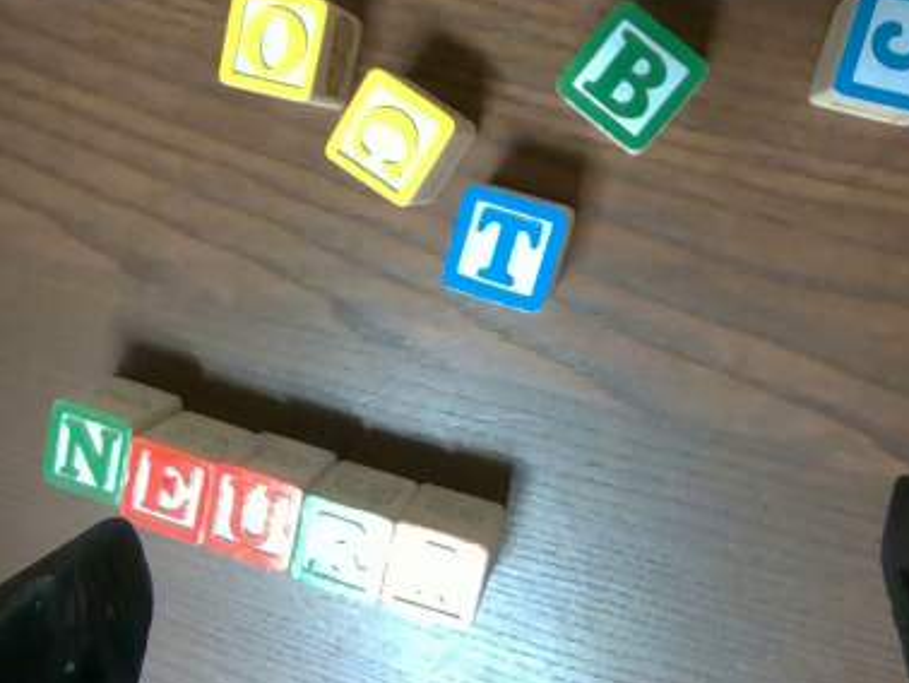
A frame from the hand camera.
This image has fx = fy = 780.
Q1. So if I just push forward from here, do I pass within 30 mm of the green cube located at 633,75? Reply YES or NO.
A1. NO.

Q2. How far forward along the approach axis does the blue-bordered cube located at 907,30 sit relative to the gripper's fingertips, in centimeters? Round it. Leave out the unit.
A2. 13

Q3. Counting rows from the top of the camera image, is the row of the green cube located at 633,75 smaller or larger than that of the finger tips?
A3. Smaller.

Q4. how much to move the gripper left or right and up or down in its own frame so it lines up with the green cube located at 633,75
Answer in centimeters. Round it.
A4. right 4, then up 3

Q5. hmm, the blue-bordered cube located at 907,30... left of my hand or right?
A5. right

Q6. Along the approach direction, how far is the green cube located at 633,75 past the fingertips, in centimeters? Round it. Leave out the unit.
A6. 14

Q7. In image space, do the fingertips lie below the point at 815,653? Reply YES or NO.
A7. NO.

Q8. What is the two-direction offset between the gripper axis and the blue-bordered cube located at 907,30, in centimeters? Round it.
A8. right 10, then up 5

